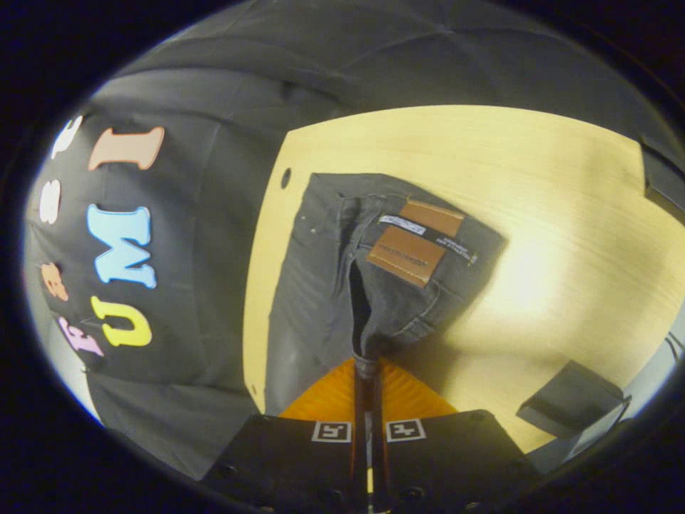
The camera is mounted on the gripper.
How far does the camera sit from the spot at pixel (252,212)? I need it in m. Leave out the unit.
0.739
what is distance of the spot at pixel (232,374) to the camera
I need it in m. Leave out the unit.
1.071
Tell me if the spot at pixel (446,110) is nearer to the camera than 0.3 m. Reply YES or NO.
YES
